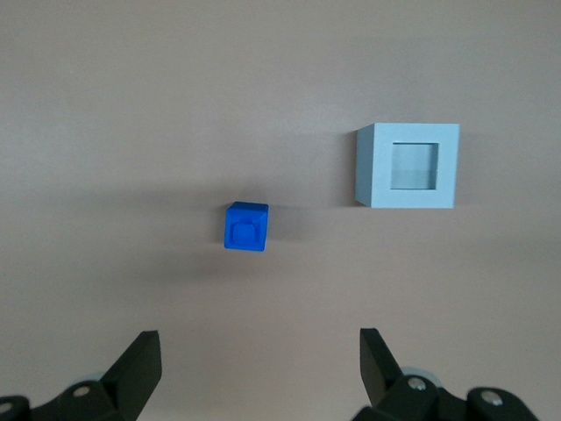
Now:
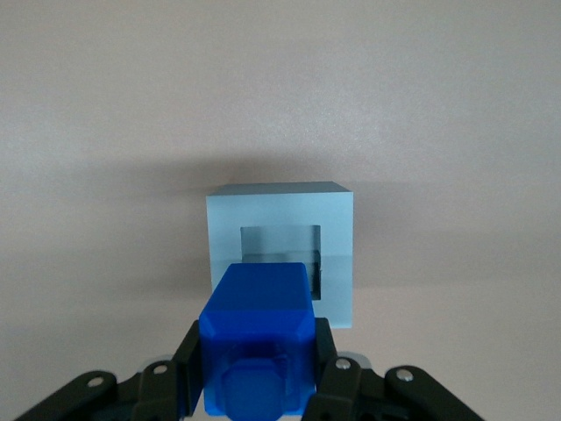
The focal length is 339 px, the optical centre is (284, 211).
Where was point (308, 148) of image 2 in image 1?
[413, 108]
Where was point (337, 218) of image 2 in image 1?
[450, 140]
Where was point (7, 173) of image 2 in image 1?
[214, 116]
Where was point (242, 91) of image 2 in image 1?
[373, 68]
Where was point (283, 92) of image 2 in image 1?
[400, 70]
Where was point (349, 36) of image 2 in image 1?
[444, 35]
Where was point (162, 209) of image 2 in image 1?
[315, 144]
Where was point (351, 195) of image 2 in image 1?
[459, 125]
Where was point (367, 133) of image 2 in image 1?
[452, 99]
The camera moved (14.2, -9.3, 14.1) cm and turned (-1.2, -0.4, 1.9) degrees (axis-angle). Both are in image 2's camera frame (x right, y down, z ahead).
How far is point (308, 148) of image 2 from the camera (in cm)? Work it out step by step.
In image 1: (413, 108)
Lens distortion: small
Without the rotation = (413, 108) rotated by (1.2, 0.4, -1.9) degrees = (413, 96)
Parallax in x = 413 - 308 = 105 px
Pixels from centre = 413 - 284 = 129 px
Depth = (focal length × move right - pixels from centre × move ahead) / parallax = (339 × 14.2 - 129 × 14.1) / 105 = (4813.8 - 1818.9) / 105 = 2994.9 / 105 = 28.5 cm
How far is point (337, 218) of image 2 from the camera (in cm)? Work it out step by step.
In image 1: (450, 140)
Lens distortion: small
Without the rotation = (450, 140) rotated by (1.2, 0.4, -1.9) degrees = (451, 127)
Parallax in x = 451 - 337 = 114 px
Pixels from centre = 451 - 284 = 167 px
Depth = (focal length × move right - pixels from centre × move ahead) / parallax = (339 × 14.2 - 167 × 14.1) / 114 = (4813.8 - 2354.7) / 114 = 2459.1 / 114 = 21.6 cm
